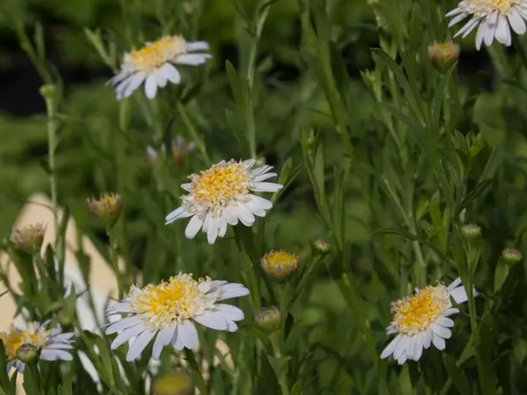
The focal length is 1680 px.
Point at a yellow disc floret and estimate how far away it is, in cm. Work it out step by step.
Position in the image: (168, 301)
Endpoints: (131, 309), (202, 292)
Size in pixels = sqrt((202 - 131)^2 + (309 - 292)^2) = 73 px
Physical size: about 1.5 cm
Depth = focal length * physical size / size in pixels = 1680 * 1.5 / 73 = 34.5 cm
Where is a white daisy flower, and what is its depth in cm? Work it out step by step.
Position in the image: (174, 312)
Endpoints: (106, 331), (248, 292)
Size in pixels = sqrt((248 - 106)^2 + (331 - 292)^2) = 147 px
Physical size: about 3.0 cm
Depth = focal length * physical size / size in pixels = 1680 * 3.0 / 147 = 34.3 cm
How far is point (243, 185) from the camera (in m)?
0.36
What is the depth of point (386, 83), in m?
0.41
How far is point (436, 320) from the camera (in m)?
0.35
